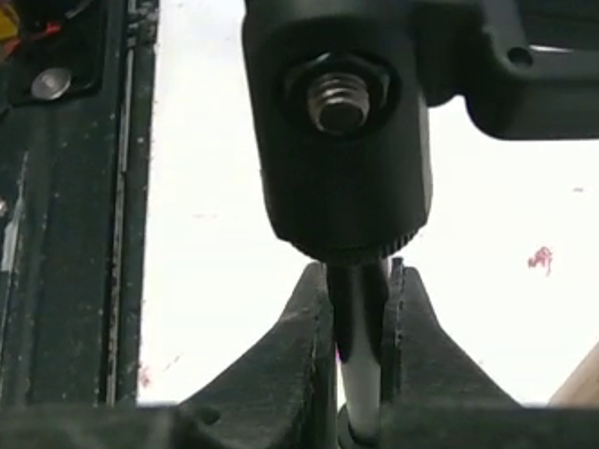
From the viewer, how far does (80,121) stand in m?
0.522

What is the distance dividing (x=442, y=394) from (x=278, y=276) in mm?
343

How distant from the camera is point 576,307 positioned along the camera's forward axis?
365mm

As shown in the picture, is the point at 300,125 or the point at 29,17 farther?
the point at 29,17

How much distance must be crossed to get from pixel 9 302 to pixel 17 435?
45.7 centimetres

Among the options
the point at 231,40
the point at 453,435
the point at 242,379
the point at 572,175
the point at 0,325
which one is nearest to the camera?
the point at 453,435

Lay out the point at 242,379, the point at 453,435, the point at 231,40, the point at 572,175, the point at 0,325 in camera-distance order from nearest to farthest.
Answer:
1. the point at 453,435
2. the point at 242,379
3. the point at 572,175
4. the point at 0,325
5. the point at 231,40

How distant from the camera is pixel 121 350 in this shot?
0.429m

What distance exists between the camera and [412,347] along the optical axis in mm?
97

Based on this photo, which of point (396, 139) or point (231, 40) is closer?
point (396, 139)

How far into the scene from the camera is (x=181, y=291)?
17.11 inches

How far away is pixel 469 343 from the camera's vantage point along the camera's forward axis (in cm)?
37.2

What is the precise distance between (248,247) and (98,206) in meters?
0.113

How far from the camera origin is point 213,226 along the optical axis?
451 millimetres

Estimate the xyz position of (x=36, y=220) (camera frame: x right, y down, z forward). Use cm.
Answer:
(-16.9, -0.3, 48.8)

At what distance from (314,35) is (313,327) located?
43 millimetres

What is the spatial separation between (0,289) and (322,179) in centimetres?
41.2

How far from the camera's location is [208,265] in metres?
0.438

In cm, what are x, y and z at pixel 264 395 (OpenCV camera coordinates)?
(-0.4, 2.0, 8.4)

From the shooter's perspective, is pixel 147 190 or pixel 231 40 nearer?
pixel 147 190

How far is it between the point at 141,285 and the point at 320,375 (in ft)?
1.205

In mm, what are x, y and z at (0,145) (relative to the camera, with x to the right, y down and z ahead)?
(-208, -57, 528)

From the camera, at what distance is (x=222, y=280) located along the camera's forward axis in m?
0.431
